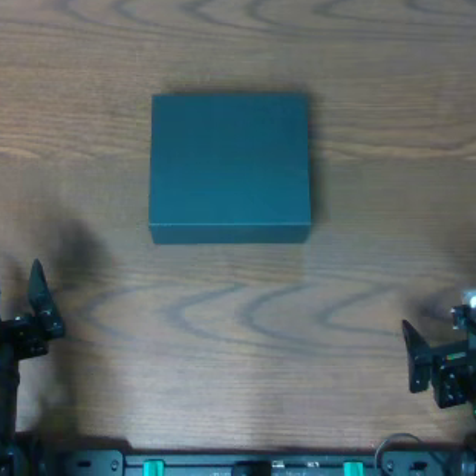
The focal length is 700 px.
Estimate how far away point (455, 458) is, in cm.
72.1
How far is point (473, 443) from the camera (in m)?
0.710
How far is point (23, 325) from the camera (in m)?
0.694
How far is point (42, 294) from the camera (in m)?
0.711
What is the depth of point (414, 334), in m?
0.765
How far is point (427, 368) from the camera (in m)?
0.735
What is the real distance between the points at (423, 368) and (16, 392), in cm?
41.4
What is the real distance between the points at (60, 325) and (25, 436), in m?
0.115
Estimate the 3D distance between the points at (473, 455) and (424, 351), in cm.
11.0
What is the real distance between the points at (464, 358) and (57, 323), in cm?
42.3
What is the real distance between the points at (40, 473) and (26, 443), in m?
0.034
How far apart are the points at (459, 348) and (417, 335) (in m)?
0.050
